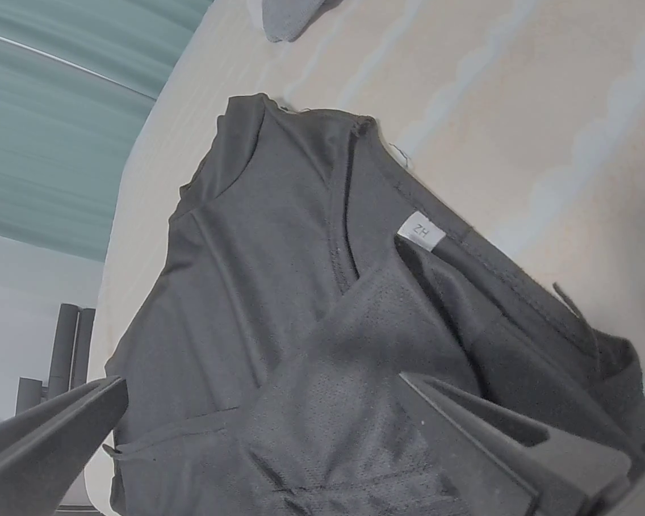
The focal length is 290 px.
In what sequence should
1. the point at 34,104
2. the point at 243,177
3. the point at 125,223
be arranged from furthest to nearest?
the point at 34,104 > the point at 125,223 > the point at 243,177

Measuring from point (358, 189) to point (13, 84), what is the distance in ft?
6.481

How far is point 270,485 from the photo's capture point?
15.2cm

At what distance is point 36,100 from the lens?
98.0cm

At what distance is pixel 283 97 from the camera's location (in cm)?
26.8

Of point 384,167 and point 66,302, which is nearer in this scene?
point 384,167

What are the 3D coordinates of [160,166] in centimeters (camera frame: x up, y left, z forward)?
(20.9, 36.0, 57.7)

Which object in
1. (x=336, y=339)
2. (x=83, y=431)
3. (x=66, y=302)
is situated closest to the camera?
(x=83, y=431)

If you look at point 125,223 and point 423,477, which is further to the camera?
point 125,223

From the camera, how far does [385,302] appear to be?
0.460 feet

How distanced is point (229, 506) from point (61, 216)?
2482 millimetres

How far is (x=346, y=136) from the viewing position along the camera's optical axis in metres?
0.186

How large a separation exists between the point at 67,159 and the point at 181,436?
6.561 feet

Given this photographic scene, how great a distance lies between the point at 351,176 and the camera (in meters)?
0.183

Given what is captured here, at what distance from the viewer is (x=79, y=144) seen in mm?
1301

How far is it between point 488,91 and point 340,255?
0.121 metres

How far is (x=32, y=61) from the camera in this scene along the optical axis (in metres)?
0.821

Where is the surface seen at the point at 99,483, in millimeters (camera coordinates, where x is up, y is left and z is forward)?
(-502, 438, 419)

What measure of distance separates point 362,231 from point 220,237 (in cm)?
16.0

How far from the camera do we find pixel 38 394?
4.341 ft

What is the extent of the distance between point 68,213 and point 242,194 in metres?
2.316

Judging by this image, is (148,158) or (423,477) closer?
(423,477)

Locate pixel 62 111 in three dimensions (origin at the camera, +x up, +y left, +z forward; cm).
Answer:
(82.4, 142.1, 110.6)
